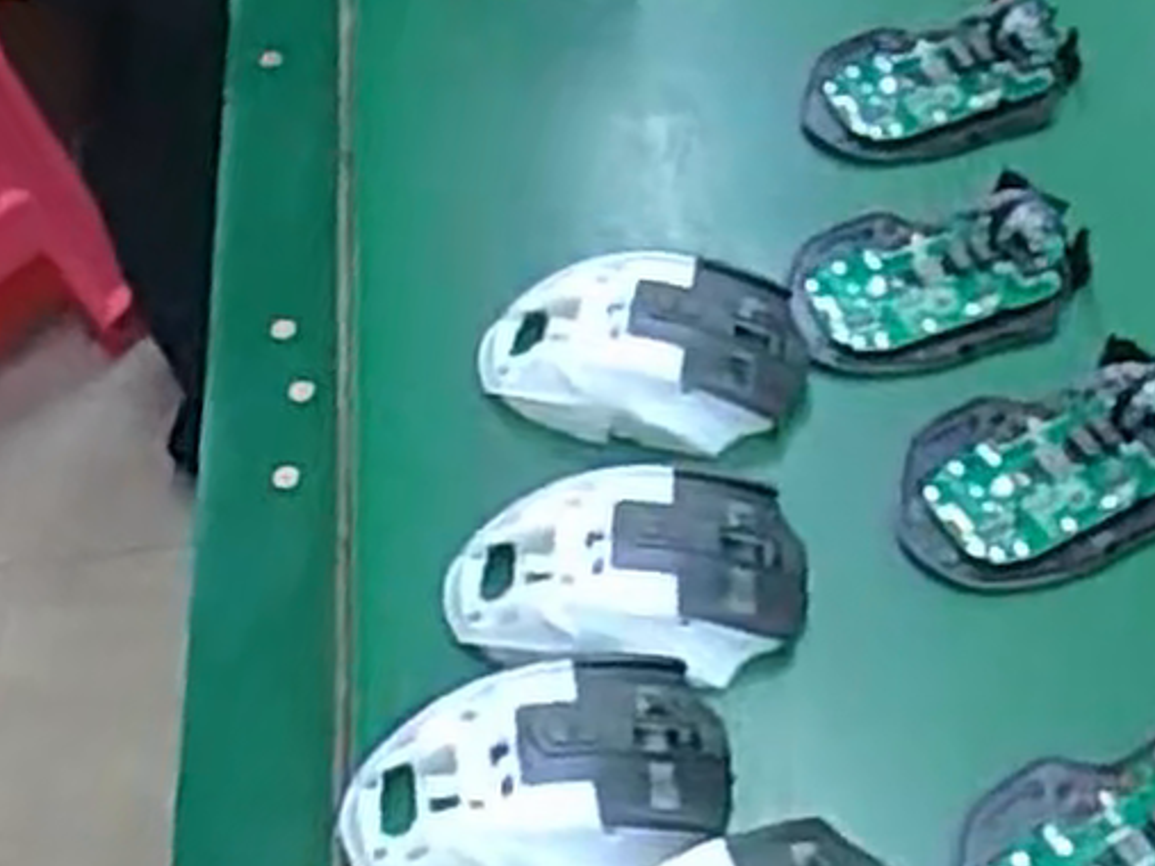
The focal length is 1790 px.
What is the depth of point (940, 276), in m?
0.652
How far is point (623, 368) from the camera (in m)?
0.621
